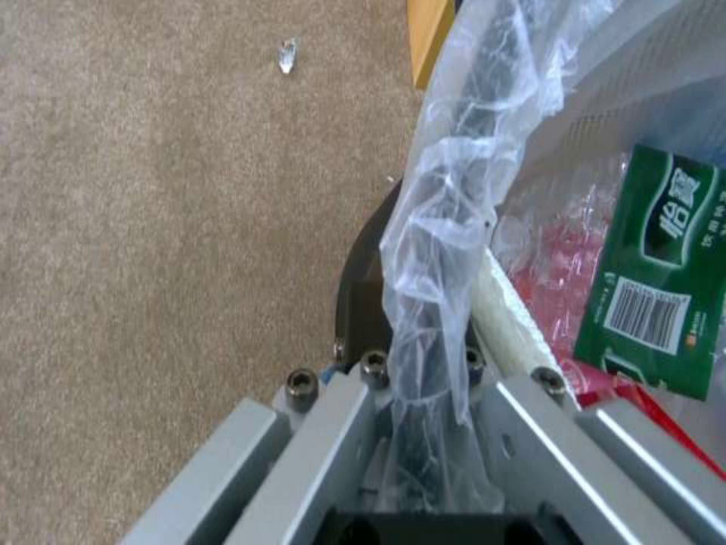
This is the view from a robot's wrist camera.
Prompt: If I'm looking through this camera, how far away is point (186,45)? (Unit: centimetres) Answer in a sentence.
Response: That's 43.0 cm.

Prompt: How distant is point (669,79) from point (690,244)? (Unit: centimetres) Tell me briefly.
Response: ~6.4 cm

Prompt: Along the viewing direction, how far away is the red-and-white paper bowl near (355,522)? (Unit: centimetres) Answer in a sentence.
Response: I can't tell, because I don't see any red-and-white paper bowl.

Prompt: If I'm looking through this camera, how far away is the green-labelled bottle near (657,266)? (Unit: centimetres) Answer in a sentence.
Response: The camera is 18.5 cm from the green-labelled bottle near (657,266).

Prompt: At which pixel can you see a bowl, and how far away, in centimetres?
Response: I can't answer that: there isn't a bowl in the photo.

